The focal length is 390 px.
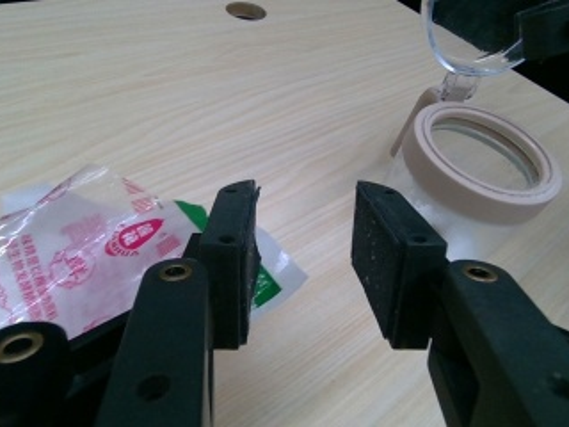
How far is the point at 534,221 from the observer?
31.5 cm

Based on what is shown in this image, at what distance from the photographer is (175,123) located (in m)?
0.313

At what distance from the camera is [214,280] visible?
0.080m

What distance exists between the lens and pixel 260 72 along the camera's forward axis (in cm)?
38.5

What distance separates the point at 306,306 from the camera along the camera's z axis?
23.0 centimetres

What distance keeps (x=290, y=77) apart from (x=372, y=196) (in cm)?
31.6

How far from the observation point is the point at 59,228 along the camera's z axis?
17.7 centimetres

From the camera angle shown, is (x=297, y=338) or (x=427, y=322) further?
(x=297, y=338)

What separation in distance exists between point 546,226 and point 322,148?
192mm

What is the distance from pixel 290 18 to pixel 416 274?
47.0cm

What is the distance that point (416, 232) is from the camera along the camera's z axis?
8.3 centimetres

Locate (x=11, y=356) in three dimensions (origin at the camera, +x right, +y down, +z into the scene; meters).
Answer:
(-0.040, 0.021, 0.055)

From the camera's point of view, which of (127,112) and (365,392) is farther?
(127,112)

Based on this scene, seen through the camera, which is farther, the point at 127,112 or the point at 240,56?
the point at 240,56

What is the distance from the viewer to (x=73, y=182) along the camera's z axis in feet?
0.596

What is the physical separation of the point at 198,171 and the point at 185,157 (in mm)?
17

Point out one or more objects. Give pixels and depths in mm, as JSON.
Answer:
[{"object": "packet", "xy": [36, 258], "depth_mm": 168}]

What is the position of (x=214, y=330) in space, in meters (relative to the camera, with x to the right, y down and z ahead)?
(-0.015, 0.025, 0.084)
